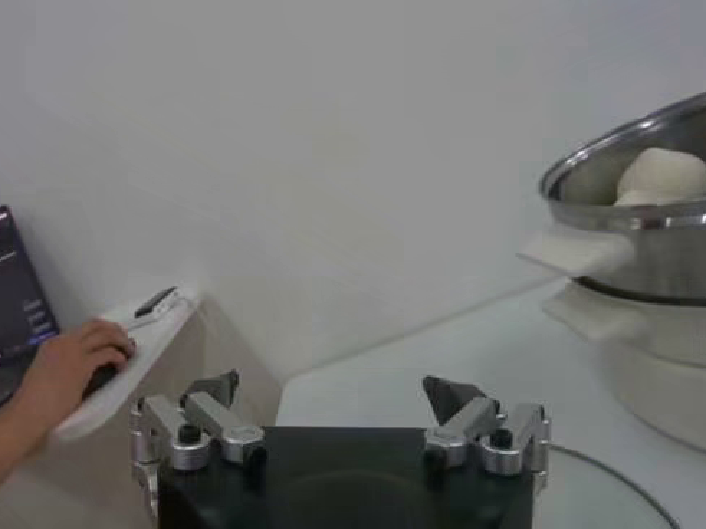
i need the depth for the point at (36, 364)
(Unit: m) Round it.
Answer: ~0.46 meters
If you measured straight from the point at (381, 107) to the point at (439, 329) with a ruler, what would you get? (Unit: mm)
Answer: ~338 millimeters
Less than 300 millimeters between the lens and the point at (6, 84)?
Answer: No
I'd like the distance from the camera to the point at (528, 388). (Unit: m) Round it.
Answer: ~0.54 meters
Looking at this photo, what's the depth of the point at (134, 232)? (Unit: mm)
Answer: ~725 millimeters
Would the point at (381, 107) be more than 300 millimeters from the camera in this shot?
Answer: Yes
